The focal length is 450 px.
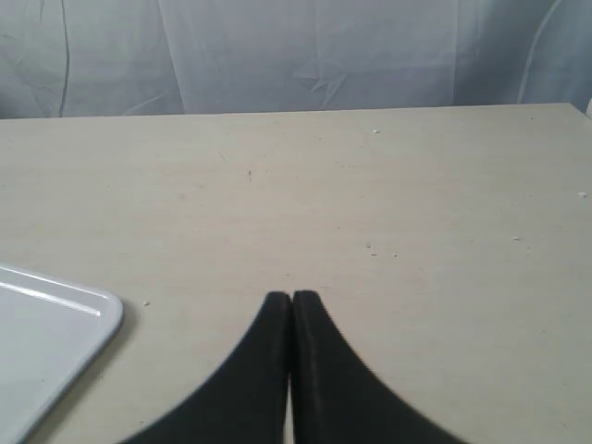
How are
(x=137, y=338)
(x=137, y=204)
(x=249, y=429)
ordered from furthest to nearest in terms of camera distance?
(x=137, y=204) → (x=137, y=338) → (x=249, y=429)

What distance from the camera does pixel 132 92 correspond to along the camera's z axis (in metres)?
0.831

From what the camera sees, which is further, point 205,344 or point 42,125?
point 42,125

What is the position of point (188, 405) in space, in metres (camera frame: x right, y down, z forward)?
(-0.016, 0.030, 0.068)

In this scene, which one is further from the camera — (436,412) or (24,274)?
(24,274)

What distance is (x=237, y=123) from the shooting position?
25.93 inches

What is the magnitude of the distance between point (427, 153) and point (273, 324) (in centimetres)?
50.1

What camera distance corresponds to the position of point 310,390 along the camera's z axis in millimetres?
73

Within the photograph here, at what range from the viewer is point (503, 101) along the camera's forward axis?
80.9cm

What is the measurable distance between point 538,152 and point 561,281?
0.767 ft

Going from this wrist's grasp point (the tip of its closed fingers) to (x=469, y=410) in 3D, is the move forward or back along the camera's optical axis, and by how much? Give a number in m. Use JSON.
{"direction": "forward", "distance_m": 0.160}

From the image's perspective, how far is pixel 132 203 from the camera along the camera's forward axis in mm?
489

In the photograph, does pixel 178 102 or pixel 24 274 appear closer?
pixel 24 274

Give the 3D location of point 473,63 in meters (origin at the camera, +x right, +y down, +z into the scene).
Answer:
(0.301, -0.235, 0.775)

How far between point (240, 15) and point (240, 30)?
2.3 centimetres

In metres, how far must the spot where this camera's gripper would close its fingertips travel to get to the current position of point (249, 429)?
0.060

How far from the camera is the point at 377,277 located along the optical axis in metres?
0.379

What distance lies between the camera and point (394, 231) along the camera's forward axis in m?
0.430

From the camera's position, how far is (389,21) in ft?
2.422

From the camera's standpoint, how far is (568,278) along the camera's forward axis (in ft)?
1.216

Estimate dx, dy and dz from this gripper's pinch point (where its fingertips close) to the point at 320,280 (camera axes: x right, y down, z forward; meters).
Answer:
(0.022, 0.033, 0.258)

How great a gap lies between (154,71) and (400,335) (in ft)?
2.159

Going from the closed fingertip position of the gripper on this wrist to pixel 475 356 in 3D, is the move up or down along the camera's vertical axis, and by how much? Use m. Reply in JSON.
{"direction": "down", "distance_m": 0.072}

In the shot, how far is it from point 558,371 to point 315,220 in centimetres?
23.1

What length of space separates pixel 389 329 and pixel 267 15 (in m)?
0.573

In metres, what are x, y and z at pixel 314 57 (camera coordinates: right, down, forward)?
(0.034, -0.245, 0.772)

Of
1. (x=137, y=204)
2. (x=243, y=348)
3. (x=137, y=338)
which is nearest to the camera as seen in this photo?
(x=243, y=348)
